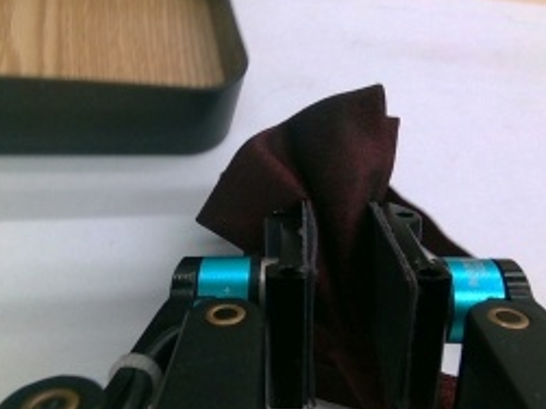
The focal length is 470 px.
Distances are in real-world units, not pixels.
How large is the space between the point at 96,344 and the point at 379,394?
0.07m

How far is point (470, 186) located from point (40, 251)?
158 millimetres

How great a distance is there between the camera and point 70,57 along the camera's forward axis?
16.9cm

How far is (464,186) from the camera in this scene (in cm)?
18.9

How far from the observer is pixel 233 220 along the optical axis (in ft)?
0.39

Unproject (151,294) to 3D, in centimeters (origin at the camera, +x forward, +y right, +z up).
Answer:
(13.2, -3.4, -2.5)

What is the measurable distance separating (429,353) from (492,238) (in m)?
0.12

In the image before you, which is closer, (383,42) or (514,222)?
(514,222)

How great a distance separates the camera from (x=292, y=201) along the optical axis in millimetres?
99

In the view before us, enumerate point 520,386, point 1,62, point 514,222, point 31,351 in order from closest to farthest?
point 520,386 → point 31,351 → point 1,62 → point 514,222

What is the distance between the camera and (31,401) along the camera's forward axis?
0.05 m

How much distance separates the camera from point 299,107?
194mm

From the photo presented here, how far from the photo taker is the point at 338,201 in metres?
0.10

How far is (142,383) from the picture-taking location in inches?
2.33

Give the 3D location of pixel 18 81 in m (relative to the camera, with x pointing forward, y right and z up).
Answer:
(0.128, -0.067, 0.032)

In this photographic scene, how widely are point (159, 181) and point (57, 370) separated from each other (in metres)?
0.07

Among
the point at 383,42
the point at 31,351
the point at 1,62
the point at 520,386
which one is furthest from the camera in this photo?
the point at 383,42

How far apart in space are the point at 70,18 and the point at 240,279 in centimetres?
14.5

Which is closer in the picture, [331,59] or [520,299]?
[520,299]

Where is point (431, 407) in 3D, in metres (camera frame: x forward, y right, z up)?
(0.077, 0.027, -0.034)

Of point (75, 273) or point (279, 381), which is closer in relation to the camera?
point (279, 381)

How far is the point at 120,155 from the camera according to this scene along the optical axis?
15.9 cm
